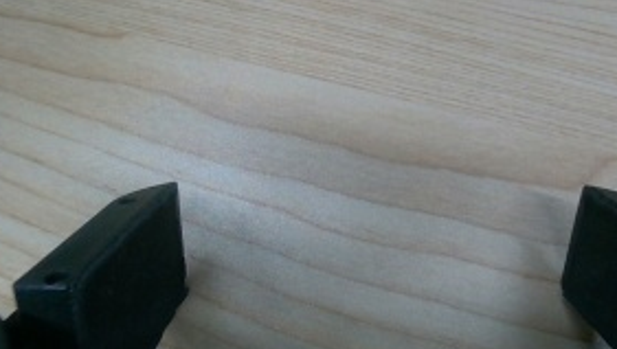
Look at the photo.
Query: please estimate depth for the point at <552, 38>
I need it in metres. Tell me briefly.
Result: Relative to the camera, the point at <552, 38> sits at a depth of 0.131 m.
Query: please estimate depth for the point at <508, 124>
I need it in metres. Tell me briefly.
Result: Relative to the camera, the point at <508, 124> sits at a depth of 0.118 m.
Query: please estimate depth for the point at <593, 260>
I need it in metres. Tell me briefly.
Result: Relative to the camera, the point at <593, 260> sits at a depth of 0.080 m.
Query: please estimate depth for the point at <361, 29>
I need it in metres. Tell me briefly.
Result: Relative to the camera, the point at <361, 29> sits at a depth of 0.135 m.
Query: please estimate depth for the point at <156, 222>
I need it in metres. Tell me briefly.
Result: Relative to the camera, the point at <156, 222> sits at a depth of 0.078 m.
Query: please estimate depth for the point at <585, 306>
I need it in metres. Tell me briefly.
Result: Relative to the camera, the point at <585, 306> sits at a depth of 0.087 m.
